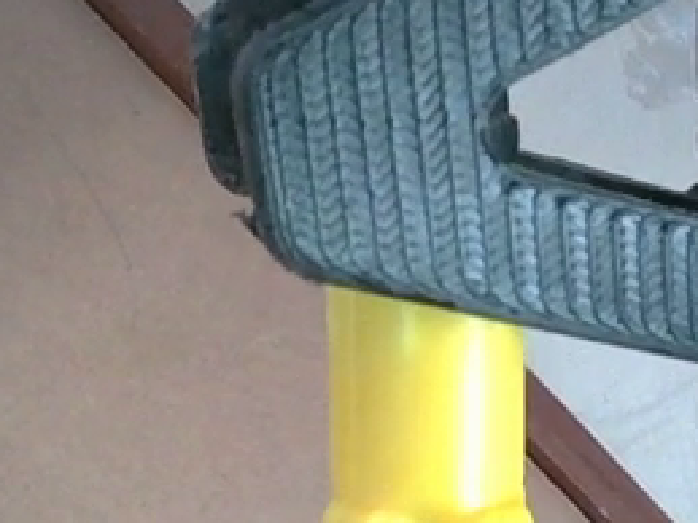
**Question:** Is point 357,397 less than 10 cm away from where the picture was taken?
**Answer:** Yes

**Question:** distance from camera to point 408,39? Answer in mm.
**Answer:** 66 mm

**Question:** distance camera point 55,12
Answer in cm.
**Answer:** 27.2 cm

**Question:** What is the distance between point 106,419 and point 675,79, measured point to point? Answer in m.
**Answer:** 0.230 m

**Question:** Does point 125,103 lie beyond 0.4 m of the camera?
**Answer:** No

